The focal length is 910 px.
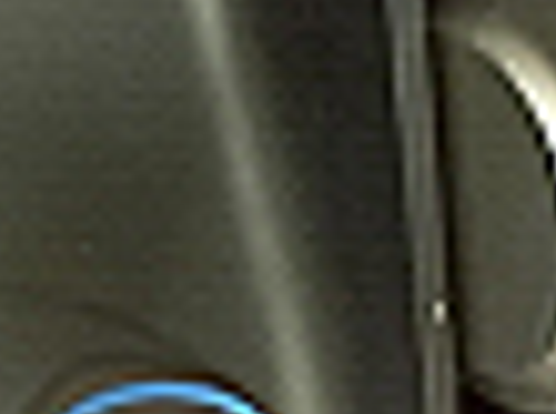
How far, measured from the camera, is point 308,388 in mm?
270

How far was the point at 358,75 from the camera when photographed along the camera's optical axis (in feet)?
0.769

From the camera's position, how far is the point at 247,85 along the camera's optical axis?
0.251 metres

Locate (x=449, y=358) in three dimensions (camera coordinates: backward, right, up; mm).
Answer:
(-253, 49, -43)

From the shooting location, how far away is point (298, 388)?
27.0cm

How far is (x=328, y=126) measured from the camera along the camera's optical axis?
9.62 inches

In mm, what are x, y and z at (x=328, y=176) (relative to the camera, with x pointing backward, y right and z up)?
(-249, 14, 8)

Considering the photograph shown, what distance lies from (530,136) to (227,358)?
10.7 cm

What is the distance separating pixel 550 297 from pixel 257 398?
0.305 ft

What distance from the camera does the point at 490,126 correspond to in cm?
22.3

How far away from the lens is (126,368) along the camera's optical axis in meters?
0.246

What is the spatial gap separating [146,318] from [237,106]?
2.46 inches

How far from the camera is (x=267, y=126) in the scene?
252 mm

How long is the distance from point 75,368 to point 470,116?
121mm

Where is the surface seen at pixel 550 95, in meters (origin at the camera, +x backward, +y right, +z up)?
(-0.206, 0.064, 0.026)

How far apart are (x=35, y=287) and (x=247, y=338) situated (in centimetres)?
6.1

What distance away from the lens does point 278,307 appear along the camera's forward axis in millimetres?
264

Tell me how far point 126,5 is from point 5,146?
4.7cm
